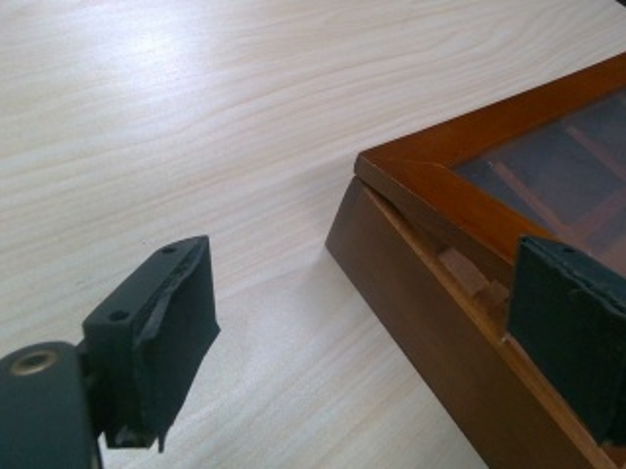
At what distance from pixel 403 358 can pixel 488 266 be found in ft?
0.256

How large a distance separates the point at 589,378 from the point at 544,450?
0.269 feet

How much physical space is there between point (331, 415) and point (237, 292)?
6.4 cm

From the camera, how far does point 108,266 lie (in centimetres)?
18.1

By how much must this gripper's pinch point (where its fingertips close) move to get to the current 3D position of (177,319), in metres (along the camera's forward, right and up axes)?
(-0.040, -0.035, -0.007)

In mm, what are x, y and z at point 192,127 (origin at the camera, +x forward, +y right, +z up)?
(235, -66, 59)

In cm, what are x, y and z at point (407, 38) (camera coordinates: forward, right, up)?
(33.4, 7.5, 15.6)

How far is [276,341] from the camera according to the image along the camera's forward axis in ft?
0.586

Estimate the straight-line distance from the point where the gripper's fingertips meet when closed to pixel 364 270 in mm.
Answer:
77

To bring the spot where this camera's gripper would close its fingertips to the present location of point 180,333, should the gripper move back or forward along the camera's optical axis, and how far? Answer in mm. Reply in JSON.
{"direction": "back", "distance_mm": 38}

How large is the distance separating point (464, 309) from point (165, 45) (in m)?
0.239

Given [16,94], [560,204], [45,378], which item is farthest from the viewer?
[16,94]

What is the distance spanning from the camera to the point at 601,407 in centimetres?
6.8

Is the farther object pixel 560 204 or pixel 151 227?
pixel 151 227

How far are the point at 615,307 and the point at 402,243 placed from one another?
0.098 metres

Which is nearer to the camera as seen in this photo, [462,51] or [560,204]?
[560,204]

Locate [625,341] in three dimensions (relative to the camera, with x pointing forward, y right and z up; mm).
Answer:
(63, 48, -16)

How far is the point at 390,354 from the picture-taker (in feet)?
0.609

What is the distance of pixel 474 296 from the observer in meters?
0.153

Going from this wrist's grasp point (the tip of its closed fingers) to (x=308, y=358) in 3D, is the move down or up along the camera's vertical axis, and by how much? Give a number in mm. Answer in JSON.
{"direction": "down", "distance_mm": 44}

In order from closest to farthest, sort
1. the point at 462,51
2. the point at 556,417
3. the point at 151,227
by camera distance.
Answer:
the point at 556,417
the point at 151,227
the point at 462,51

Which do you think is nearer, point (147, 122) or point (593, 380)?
point (593, 380)

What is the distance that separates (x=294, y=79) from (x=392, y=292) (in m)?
0.165

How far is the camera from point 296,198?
0.730 ft

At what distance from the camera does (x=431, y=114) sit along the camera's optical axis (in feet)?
0.941

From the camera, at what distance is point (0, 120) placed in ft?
0.693

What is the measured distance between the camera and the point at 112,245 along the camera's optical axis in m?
0.187
